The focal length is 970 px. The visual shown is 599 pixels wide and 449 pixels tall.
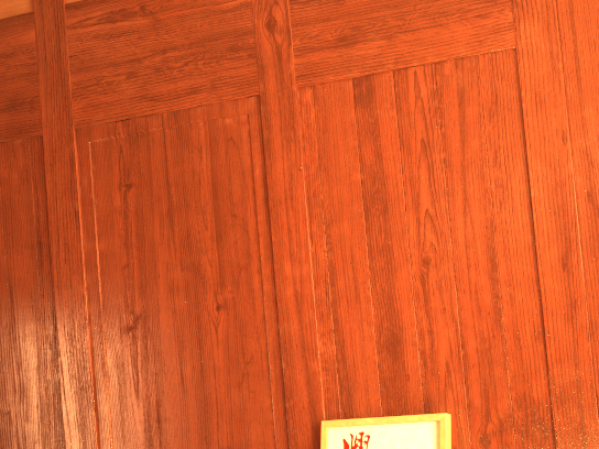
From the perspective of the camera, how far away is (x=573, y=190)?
8.55 feet

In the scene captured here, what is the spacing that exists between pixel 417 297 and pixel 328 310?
0.93 feet

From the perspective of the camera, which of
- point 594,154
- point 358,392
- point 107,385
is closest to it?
point 594,154

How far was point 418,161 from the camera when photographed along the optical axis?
9.26 ft

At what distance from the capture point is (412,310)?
9.16 feet

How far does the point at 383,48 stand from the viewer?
9.48ft

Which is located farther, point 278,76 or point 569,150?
point 278,76

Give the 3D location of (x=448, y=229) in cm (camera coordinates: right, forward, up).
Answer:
(43, 277, -1)

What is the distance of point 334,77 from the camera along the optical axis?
295 centimetres

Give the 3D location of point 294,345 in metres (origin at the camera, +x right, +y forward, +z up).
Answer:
(-0.01, 2.94, -0.36)

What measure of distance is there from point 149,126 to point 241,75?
1.19 ft

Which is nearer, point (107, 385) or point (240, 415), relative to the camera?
point (240, 415)

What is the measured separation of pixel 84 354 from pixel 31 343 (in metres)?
0.22

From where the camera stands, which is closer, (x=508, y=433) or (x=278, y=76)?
(x=508, y=433)

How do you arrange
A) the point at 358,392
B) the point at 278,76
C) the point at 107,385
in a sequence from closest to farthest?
the point at 358,392 → the point at 278,76 → the point at 107,385

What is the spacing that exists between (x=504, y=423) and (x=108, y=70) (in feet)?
5.61

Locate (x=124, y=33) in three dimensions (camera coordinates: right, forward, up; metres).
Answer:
(-0.55, 3.29, 0.61)

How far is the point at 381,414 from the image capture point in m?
2.81

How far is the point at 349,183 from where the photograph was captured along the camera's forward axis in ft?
9.56

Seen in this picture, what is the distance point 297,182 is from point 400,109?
1.25 ft

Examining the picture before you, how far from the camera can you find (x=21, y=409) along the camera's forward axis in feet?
11.1

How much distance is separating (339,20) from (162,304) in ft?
3.43

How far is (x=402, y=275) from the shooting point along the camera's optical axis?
2.82 meters
